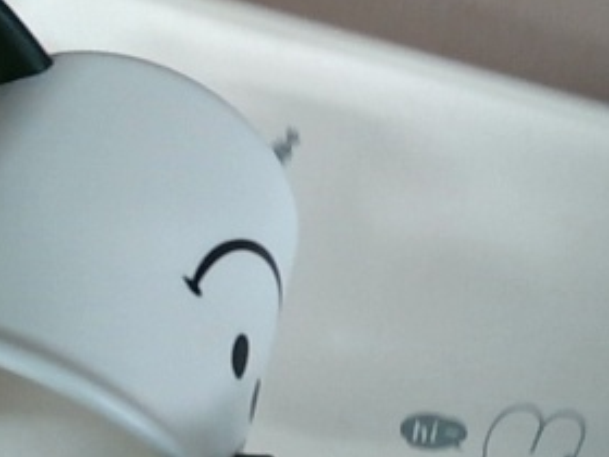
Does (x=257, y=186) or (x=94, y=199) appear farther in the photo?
(x=257, y=186)

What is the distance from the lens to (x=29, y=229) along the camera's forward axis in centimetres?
13.0

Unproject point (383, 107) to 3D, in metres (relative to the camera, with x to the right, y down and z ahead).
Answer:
(0.027, -0.042, 0.295)

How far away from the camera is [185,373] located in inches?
5.31

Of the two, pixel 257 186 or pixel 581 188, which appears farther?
pixel 581 188

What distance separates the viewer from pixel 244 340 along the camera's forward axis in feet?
0.511

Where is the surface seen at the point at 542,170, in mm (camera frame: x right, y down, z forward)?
(87, -21, 312)

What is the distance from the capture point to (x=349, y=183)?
30.2cm

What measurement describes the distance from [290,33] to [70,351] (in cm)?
18.3

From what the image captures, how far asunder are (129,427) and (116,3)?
0.179 meters

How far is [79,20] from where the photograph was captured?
26.7cm

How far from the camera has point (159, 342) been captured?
13.3 centimetres

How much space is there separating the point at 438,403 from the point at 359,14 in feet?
0.506

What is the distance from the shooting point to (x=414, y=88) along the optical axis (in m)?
0.294

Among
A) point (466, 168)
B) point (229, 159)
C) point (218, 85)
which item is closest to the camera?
point (229, 159)

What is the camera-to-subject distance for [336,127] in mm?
294

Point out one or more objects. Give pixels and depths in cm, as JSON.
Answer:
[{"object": "white smiley cup", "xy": [70, 268], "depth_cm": 12.9}, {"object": "tray", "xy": [527, 246], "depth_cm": 32.1}]

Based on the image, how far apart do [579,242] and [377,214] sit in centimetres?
8.0
